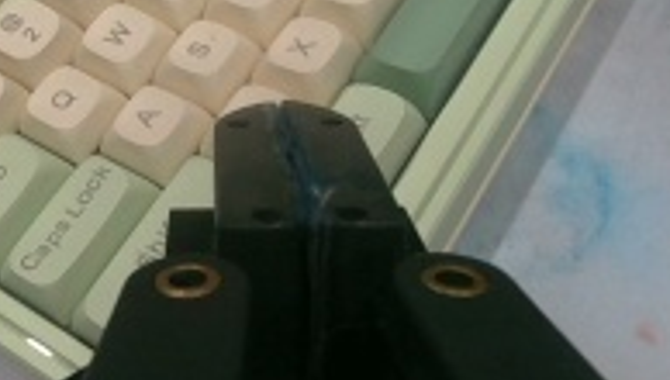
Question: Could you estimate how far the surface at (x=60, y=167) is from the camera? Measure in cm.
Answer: approx. 14.6 cm

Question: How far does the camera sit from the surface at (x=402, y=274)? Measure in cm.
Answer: approx. 8.0 cm

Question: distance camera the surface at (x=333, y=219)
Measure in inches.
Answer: approx. 3.3 in

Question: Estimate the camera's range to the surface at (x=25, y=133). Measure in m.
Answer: approx. 0.151 m

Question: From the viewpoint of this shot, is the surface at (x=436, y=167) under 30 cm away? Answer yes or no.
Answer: yes

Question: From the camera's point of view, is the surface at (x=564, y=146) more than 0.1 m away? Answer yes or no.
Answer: yes

